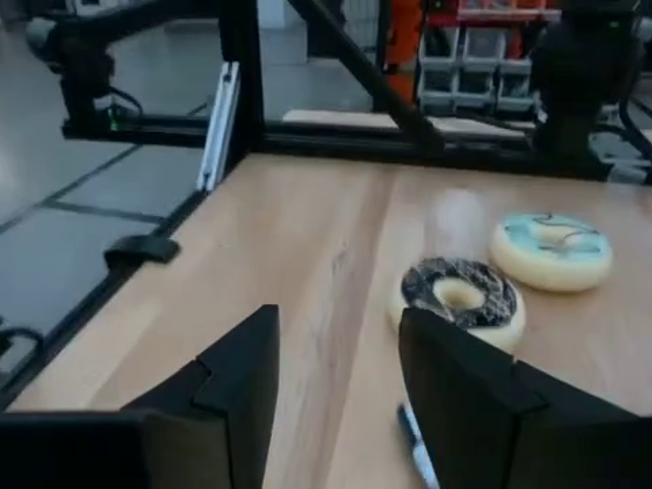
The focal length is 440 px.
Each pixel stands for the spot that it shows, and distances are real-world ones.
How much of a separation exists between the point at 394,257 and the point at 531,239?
10.2 cm

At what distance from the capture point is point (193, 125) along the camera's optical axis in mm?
583

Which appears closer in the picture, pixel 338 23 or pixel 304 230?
pixel 304 230

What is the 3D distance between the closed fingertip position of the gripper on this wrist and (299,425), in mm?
148

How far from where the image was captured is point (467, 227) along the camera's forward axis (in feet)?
1.33

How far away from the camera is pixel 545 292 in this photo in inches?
12.96

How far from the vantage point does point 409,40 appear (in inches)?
94.17

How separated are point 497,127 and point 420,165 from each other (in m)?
0.13

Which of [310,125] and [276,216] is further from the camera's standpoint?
[310,125]

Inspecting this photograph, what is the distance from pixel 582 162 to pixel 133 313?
18.36 inches

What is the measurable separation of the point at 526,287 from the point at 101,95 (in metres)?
0.57

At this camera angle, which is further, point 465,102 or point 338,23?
point 465,102

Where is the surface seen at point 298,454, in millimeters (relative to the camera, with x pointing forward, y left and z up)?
(220, 14, -106)

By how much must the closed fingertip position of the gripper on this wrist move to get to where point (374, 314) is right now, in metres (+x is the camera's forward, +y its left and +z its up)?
(0.197, -0.030, -0.029)

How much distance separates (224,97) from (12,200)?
89.90 inches

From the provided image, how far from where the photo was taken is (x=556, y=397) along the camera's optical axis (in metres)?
0.06

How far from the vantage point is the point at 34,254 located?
1771mm

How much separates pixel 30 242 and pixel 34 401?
1.98 meters

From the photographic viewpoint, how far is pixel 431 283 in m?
0.29

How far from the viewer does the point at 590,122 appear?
470mm

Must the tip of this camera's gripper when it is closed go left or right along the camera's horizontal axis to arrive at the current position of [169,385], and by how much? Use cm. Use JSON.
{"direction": "left", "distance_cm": 2.6}

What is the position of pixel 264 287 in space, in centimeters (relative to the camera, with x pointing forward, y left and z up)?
(33.1, 4.7, -3.3)

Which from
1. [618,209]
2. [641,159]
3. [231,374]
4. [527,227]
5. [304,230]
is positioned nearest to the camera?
[231,374]

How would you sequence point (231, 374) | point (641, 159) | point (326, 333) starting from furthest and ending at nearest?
1. point (641, 159)
2. point (326, 333)
3. point (231, 374)

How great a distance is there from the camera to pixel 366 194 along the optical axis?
0.46 metres

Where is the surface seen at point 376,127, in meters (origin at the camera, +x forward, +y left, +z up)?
(0.555, -0.062, 0.147)

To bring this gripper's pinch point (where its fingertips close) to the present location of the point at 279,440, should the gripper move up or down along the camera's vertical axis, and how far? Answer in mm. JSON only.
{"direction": "down", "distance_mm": 83}
